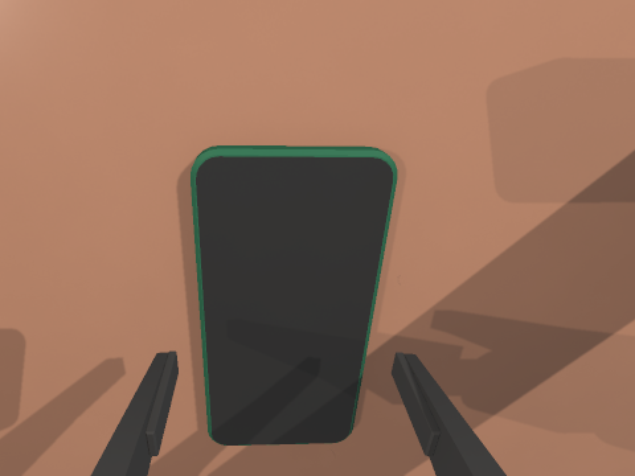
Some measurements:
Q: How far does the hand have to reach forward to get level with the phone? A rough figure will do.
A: 25 mm.
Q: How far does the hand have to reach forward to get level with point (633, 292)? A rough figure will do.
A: 37 mm.
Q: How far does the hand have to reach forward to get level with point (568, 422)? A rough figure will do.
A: 37 mm.
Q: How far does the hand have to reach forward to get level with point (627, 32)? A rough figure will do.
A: 36 mm.
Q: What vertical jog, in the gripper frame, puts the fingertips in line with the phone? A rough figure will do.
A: Up 12 mm.
